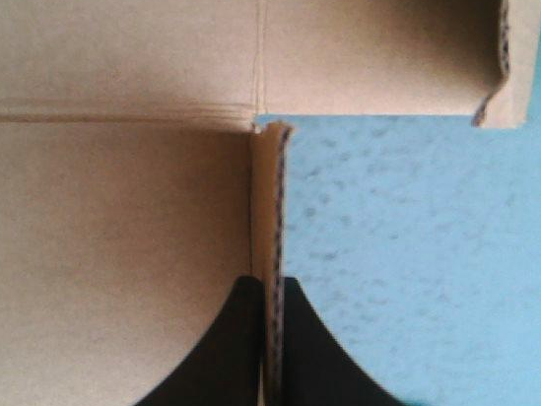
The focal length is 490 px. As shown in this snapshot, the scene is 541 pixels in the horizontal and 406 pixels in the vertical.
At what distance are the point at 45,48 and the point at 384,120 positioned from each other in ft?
0.35

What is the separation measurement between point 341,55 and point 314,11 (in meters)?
0.02

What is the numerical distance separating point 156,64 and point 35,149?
0.04 meters

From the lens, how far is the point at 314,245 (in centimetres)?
17.1

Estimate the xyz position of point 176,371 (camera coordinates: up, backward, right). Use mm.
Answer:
(-27, -79, -15)

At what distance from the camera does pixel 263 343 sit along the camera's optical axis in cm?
10.5

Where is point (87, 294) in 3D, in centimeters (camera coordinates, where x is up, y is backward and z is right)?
(-2.7, -14.4, -5.4)

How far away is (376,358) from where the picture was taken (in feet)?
0.64

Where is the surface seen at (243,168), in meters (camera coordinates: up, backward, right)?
(0.011, -0.152, -0.008)

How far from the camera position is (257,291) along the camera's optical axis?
4.34 inches

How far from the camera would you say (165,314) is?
0.508ft

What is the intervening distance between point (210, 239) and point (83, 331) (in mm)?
46

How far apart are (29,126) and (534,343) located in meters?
0.23

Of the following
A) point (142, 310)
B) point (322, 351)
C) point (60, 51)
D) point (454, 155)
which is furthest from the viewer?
point (454, 155)

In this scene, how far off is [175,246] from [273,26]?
0.241 feet

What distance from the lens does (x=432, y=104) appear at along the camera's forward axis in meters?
0.17

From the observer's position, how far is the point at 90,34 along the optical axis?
0.13 meters

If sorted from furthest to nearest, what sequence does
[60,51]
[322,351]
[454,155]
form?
1. [454,155]
2. [60,51]
3. [322,351]

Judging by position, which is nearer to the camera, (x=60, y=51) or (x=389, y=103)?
(x=60, y=51)

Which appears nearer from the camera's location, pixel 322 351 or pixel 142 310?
pixel 322 351

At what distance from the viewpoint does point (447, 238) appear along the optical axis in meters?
0.19

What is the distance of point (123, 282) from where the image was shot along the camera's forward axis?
0.482 feet
